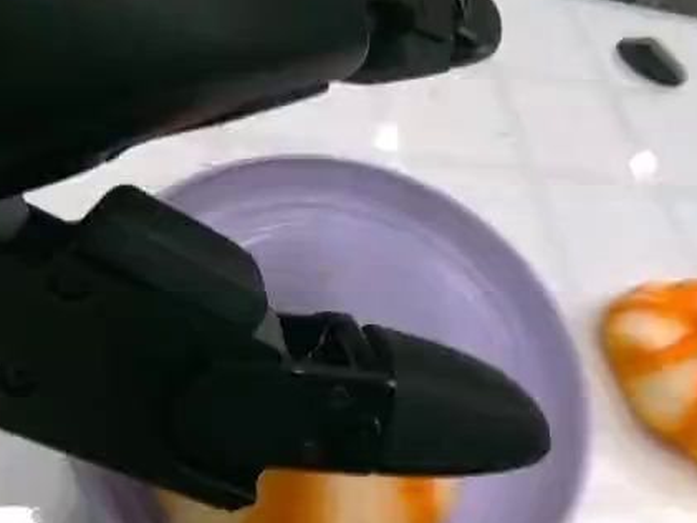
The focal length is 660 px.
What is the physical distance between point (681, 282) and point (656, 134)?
5.85 inches

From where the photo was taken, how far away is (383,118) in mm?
369

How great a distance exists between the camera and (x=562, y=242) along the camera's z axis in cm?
34.4

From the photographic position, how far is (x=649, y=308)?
289mm

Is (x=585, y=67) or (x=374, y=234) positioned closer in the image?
(x=374, y=234)

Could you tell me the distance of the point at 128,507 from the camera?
20.3 cm

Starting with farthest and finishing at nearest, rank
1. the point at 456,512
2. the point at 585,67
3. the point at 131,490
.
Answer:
the point at 585,67 → the point at 456,512 → the point at 131,490

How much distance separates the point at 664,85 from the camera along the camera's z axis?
0.469m

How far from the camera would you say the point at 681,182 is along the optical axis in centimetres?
40.3

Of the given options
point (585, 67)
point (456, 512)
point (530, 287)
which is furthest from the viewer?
point (585, 67)

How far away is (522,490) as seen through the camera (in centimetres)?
24.4

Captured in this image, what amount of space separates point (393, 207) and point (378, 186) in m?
0.012

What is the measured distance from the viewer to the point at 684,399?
0.261m

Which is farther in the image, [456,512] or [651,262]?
[651,262]

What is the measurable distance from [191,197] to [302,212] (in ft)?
0.168

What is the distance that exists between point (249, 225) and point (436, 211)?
8.5 cm

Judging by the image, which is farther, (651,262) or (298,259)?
(651,262)

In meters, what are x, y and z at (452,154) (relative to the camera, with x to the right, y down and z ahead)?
(0.059, -0.061, 0.365)

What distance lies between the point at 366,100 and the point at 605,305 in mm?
174

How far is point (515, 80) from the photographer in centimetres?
42.3

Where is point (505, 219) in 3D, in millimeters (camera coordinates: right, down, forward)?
(84, -23, 344)

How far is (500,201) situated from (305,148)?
109 millimetres

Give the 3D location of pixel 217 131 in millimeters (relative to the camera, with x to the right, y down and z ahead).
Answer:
(-66, -66, 332)
